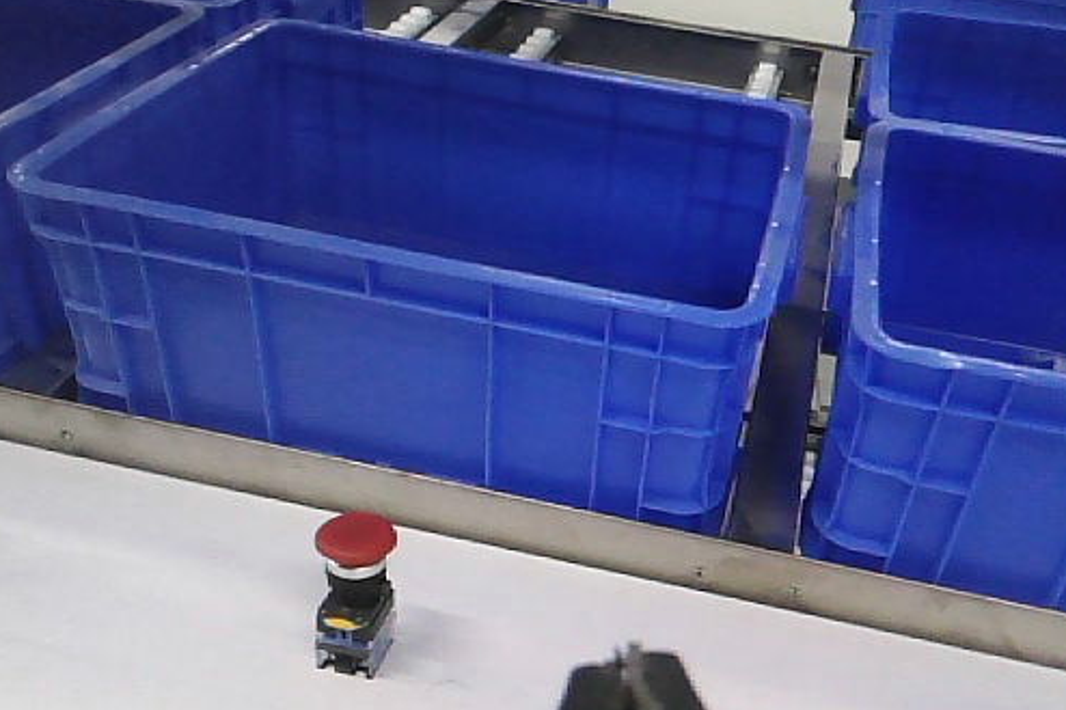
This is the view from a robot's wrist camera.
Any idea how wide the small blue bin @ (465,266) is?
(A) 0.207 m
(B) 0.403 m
B
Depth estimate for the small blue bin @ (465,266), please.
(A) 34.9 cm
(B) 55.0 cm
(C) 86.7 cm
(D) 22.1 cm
B
